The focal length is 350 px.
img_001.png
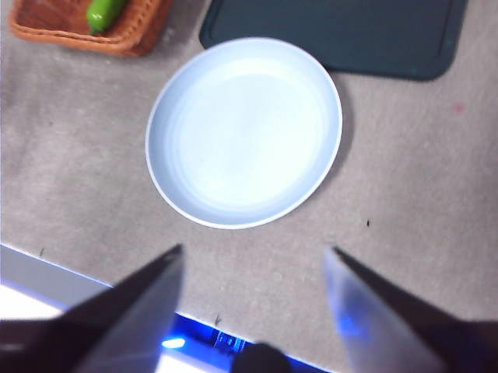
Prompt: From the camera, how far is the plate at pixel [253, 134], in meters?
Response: Approximately 0.363m.

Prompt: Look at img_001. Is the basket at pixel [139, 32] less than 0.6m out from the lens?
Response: Yes.

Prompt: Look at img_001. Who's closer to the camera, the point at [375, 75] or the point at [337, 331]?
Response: The point at [337, 331].

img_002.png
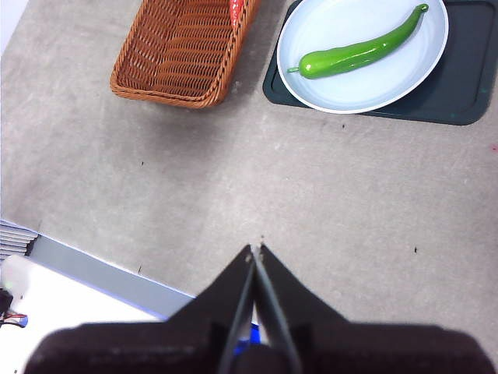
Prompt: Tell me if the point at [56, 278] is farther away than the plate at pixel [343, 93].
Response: Yes.

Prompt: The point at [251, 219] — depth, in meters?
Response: Approximately 0.443m.

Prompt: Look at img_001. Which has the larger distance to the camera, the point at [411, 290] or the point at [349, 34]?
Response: The point at [349, 34].

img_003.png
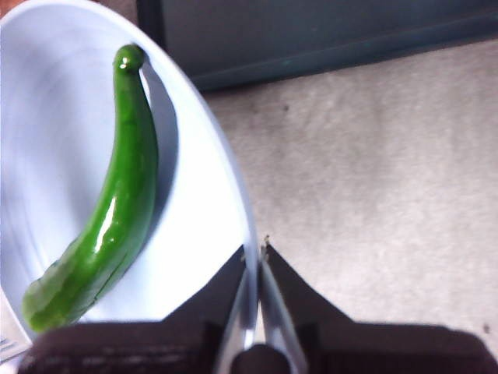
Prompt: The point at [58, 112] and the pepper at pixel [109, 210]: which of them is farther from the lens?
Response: The point at [58, 112].

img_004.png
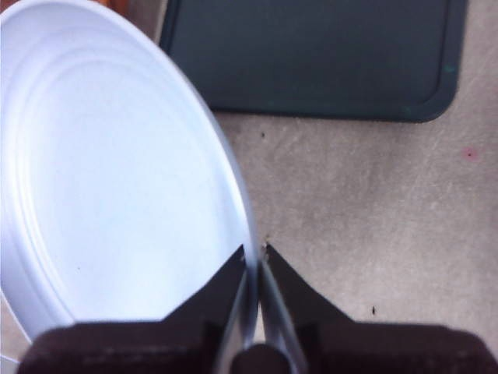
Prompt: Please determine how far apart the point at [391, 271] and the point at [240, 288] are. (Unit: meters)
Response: Approximately 0.193m.

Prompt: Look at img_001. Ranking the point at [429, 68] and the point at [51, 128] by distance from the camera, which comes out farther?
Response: The point at [51, 128].

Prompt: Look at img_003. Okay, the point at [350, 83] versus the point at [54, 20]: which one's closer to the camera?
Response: The point at [54, 20].

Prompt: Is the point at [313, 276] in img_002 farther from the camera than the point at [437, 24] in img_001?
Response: Yes.

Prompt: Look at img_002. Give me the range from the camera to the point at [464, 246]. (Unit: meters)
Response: Approximately 0.350m.

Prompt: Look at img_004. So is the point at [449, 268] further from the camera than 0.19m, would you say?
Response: Yes.

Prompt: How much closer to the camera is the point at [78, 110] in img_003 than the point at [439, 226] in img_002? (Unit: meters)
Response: 0.189m.

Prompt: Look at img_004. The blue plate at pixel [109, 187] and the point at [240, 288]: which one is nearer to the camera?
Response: The point at [240, 288].

